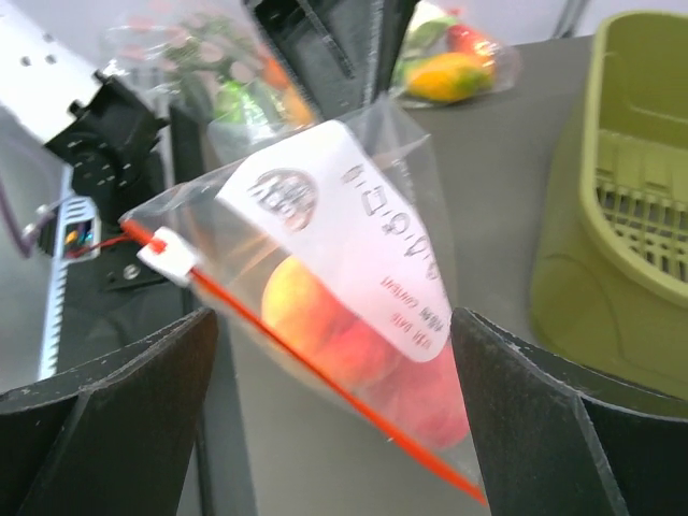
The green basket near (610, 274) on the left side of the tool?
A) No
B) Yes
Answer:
A) No
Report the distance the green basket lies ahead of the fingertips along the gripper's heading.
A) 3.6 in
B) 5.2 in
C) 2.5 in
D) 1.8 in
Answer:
A) 3.6 in
